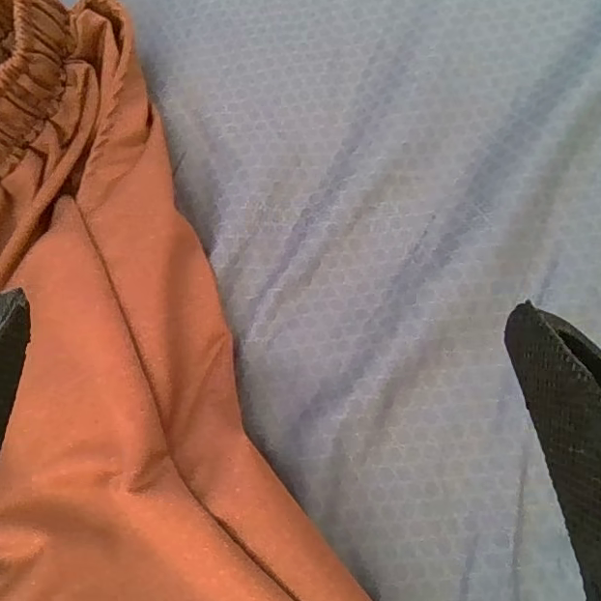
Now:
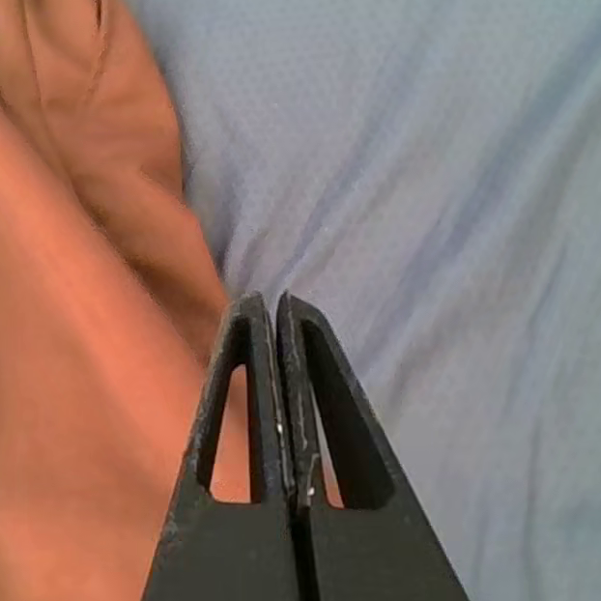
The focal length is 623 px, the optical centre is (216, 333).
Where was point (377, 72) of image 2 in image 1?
[361, 75]
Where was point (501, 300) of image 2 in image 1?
[490, 313]
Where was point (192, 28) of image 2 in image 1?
[171, 29]
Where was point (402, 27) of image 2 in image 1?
[387, 27]
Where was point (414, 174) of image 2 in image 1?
[401, 182]
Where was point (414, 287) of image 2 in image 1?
[401, 301]
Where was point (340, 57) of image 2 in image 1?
[324, 59]
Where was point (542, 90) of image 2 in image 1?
[532, 93]
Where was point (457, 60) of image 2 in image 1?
[444, 62]
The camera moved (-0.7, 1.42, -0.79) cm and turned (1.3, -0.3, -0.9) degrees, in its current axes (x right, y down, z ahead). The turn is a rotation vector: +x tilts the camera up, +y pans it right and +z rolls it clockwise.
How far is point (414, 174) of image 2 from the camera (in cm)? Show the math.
Same point in image 1: (401, 182)
Lens distortion: small
With the camera's turn undone = (401, 182) rotated by (-1.3, 0.3, 0.9) degrees = (406, 200)
Parallax in y = 200 - 174 = 26 px
Pixels from centre = 200 - 333 = -133 px
Depth = (focal length · move down - pixels from centre · move ahead) / parallax = (623 · 1.42 - (-133) · (-0.79)) / 26 = (884.66 - 105.07) / 26 = 779.59 / 26 = 30.0 cm
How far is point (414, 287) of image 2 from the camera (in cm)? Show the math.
Same point in image 1: (401, 301)
Lens distortion: small
With the camera's turn undone = (401, 301) rotated by (-1.3, 0.3, 0.9) degrees = (405, 318)
Parallax in y = 318 - 287 = 31 px
Pixels from centre = 318 - 333 = -15 px
Depth = (focal length · move down - pixels from centre · move ahead) / parallax = (623 · 1.42 - (-15) · (-0.79)) / 31 = (884.66 - 11.85) / 31 = 872.81 / 31 = 28.2 cm
